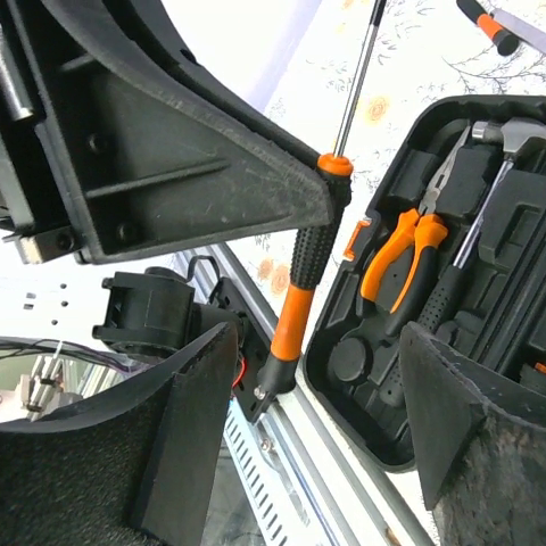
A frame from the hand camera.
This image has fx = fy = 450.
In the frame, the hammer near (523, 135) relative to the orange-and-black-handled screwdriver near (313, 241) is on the right.
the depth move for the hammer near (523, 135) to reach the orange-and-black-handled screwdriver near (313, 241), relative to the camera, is closer
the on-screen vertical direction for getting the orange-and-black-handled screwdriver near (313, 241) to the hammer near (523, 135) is up
